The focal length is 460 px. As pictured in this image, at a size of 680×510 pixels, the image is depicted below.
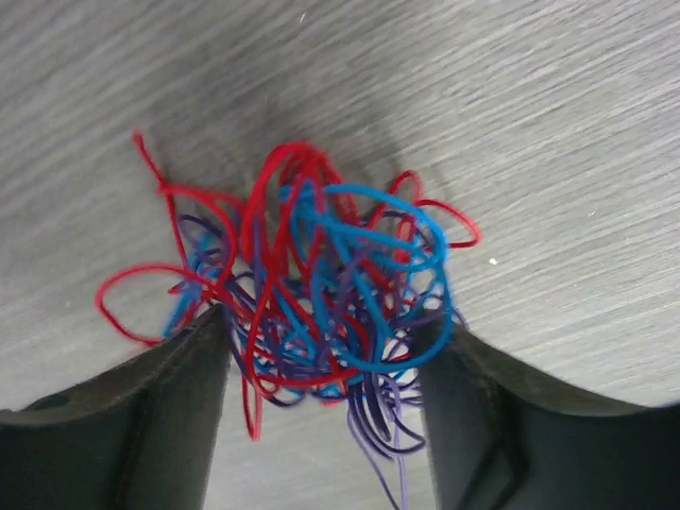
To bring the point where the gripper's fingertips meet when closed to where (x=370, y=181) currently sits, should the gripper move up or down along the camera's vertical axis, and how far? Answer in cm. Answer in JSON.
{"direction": "up", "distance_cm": 4.2}

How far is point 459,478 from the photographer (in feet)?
0.325

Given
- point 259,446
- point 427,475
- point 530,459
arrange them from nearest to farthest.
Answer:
point 530,459 < point 259,446 < point 427,475

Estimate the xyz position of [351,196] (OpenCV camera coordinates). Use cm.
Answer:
(0.3, -1.9, 14.5)

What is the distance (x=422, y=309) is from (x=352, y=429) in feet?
0.445

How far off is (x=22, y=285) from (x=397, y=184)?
0.452ft

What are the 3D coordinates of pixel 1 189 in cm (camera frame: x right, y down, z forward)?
(-10.3, -2.0, 13.7)

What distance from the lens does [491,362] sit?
0.093 m

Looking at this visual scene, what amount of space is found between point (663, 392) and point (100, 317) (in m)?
0.279

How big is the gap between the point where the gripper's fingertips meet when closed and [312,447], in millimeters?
142

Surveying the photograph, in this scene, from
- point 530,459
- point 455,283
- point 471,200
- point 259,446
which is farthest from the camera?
point 259,446

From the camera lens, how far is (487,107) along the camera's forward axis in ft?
0.431

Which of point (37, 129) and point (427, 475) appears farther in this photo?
point (427, 475)

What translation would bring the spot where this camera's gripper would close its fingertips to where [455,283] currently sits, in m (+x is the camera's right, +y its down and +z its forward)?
(0.049, -0.008, 0.029)

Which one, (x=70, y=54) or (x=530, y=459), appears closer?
(x=530, y=459)

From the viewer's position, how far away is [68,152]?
131 millimetres

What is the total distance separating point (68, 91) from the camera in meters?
0.120

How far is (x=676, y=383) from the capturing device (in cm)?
24.0

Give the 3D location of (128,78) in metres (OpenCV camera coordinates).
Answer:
(-0.055, -0.046, 0.119)

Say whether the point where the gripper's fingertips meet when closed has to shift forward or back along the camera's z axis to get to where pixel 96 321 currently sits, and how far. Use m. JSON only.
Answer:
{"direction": "forward", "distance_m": 0.029}

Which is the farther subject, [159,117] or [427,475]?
[427,475]

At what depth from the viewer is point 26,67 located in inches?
4.53

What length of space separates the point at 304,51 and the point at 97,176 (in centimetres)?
7.3

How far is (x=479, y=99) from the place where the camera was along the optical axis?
130mm

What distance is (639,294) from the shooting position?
19.1 centimetres

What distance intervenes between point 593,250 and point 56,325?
0.208 m

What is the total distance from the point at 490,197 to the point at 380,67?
0.058 m
